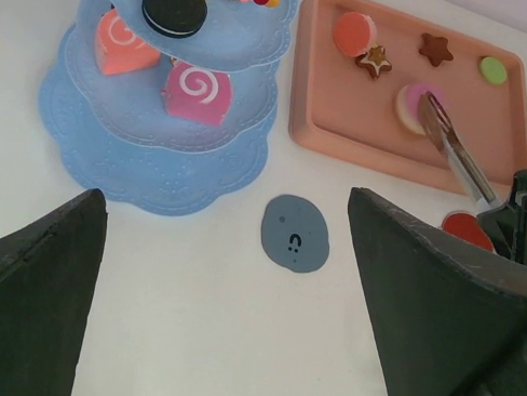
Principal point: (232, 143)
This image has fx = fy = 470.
**Question:** Estimate the white-swirled pink roll's position minus the fingertip point, component-wise along the camera axes x right, y down, z forward, in inches.
**Answer:** (-1.1, -2.5, 9.9)

**Question:** Please provide the camera-relative position of the pale blue tower as an (x, y, z) triple in inches, using the convention x right, y down, z forward.
**Answer:** (-3.9, 1.3, 19.5)

**Question:** where's the black cookie relative to the fingertips? xyz in inches, axes x right, y down, z forward
**Answer:** (-1.6, -4.5, 7.0)

